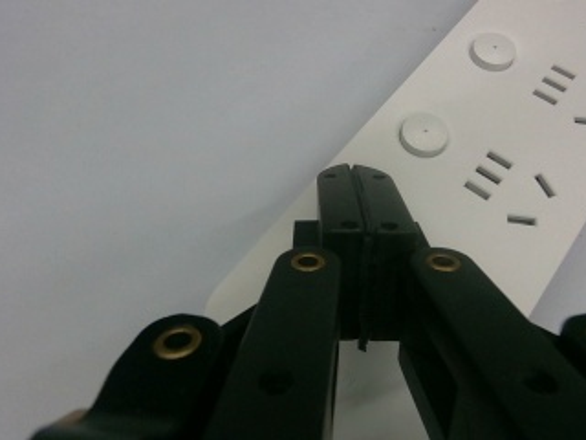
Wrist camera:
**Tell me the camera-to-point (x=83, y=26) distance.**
approximately 20.7 cm

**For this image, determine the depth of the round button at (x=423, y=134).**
approximately 12.2 cm

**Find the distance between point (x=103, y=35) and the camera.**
approximately 20.3 cm

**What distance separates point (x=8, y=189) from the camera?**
approximately 17.1 cm

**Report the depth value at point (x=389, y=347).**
approximately 9.1 cm

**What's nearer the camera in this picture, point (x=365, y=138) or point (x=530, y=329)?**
point (x=530, y=329)

